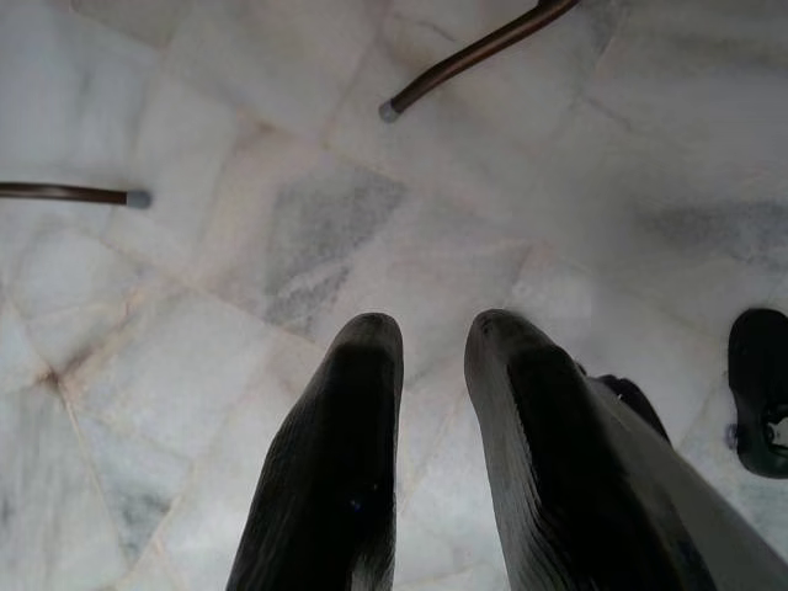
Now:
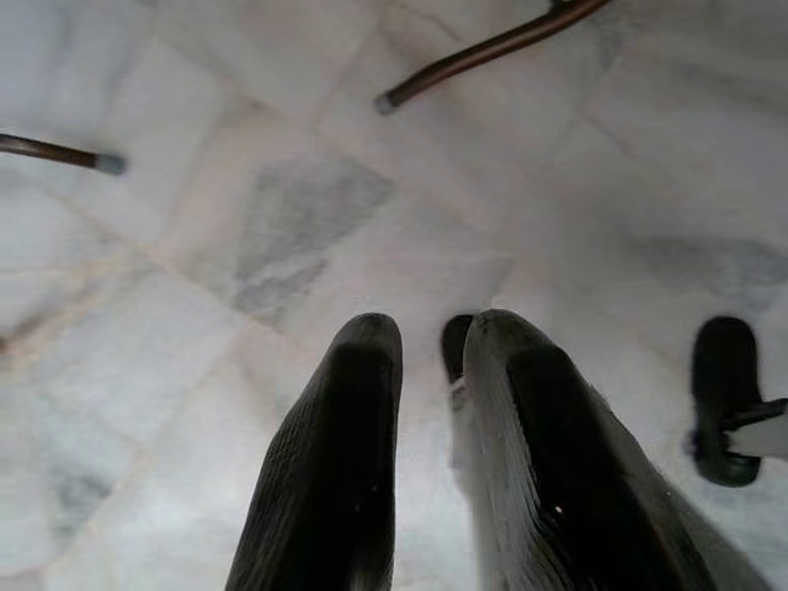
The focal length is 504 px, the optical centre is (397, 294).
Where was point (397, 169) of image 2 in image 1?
[407, 172]
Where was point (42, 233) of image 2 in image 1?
[83, 270]
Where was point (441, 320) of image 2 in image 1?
[465, 313]
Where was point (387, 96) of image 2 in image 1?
[390, 104]
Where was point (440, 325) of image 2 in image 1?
[465, 318]
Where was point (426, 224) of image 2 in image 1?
[441, 222]
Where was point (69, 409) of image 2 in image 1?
[123, 433]
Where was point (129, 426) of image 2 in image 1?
[180, 444]
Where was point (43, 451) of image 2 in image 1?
[104, 474]
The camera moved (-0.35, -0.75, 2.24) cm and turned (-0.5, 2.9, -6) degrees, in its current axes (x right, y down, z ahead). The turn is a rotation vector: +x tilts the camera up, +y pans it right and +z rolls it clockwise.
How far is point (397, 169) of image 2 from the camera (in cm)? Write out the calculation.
Match in image 1: (407, 172)
Lens distortion: small
Corrected for the turn = (407, 172) rotated by (0.5, -2.9, 6) degrees = (394, 168)
Parallax in x = 394 - 397 = -3 px, too small to triangulate
Depth by eye ≈ 67.0 cm
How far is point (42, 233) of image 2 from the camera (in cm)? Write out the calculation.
Match in image 1: (83, 270)
Lens distortion: small
Corrected for the turn = (83, 270) rotated by (0.5, -2.9, 6) degrees = (51, 230)
Parallax in x = 51 - 42 = 9 px, too small to triangulate
Depth by eye ≈ 73.9 cm
